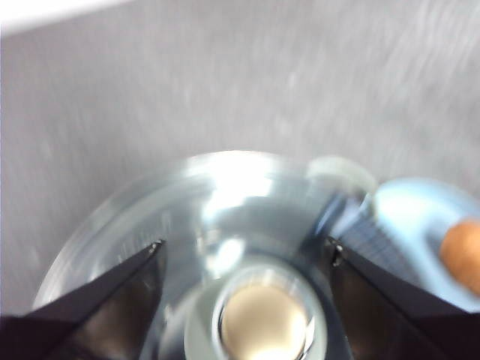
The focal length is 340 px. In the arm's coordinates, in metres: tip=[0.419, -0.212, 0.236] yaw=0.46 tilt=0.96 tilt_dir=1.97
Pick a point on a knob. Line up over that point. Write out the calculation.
Knob: pixel (265, 319)
Spot straight below the gripper: (238, 281)
Offset right in the picture ≈ 0.013 m
Offset up in the picture ≈ -0.017 m
Picture right, in the arm's axes = (cos(yaw), sin(yaw)) = (cos(0.46), sin(0.46)) = (0.896, 0.444)
Picture up, in the arm's axes = (-sin(yaw), cos(yaw)) = (-0.444, 0.896)
Move = offset right * picture right + offset up * picture up = 0.013 * (0.896, 0.444) + (-0.017) * (-0.444, 0.896) = (0.019, -0.009) m
Goal = tip + move = (0.419, -0.212) + (0.019, -0.009) = (0.438, -0.221) m
Distance to move = sqrt(0.019^2 + (-0.009)^2) = 0.021 m
Already lined up (within 0.02 m)? 0.021 >= 0.02, so no
